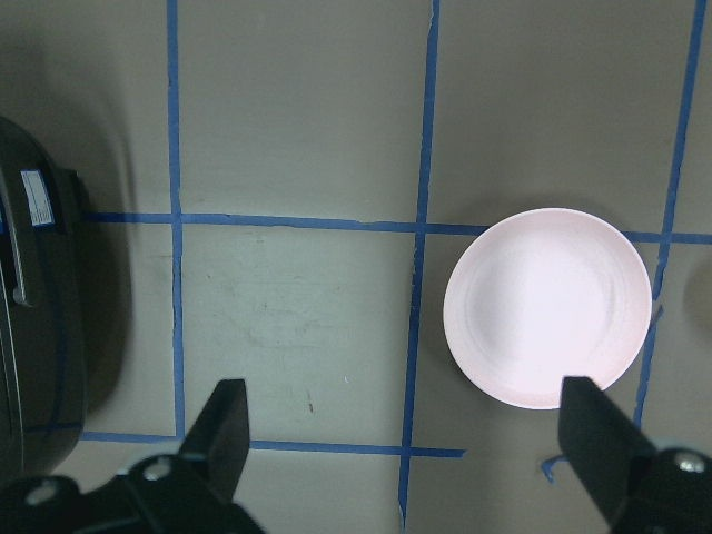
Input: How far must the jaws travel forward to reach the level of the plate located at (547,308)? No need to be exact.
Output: 35 cm.
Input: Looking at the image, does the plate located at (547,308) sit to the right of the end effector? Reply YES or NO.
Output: YES.
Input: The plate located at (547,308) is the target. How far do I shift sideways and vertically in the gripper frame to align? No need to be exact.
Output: Right 16 cm; down 8 cm.
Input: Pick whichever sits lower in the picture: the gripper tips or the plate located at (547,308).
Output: The gripper tips.
